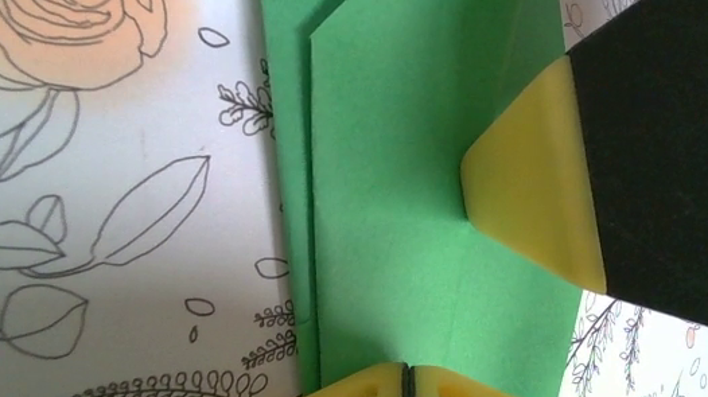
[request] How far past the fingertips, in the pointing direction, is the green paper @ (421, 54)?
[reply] 0.038 meters
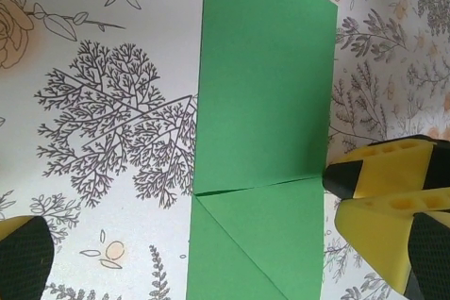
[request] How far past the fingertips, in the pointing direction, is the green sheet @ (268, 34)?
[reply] 0.114 meters
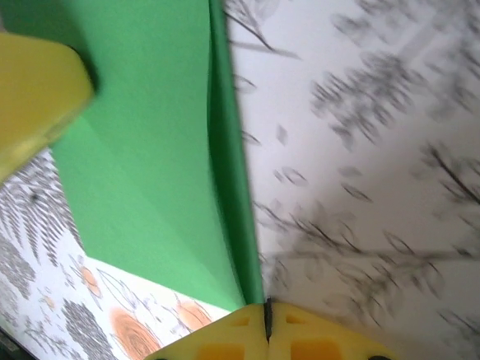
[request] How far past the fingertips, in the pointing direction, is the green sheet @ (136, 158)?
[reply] 0.027 meters
